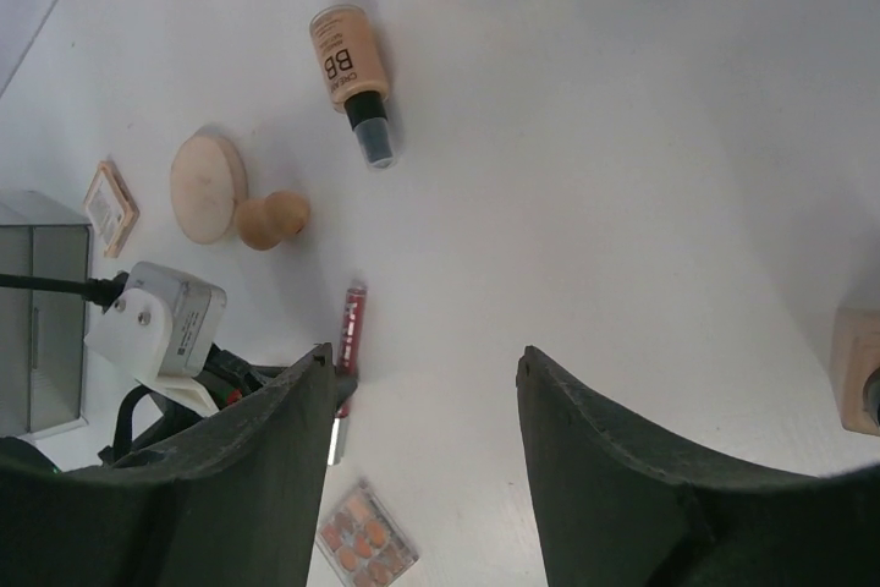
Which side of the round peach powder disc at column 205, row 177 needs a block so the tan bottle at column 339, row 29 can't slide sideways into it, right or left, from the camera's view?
Right
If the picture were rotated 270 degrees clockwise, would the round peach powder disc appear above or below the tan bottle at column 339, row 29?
Below
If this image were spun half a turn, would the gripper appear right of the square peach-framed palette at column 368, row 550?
No
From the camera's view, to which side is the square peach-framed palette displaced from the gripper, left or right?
Left
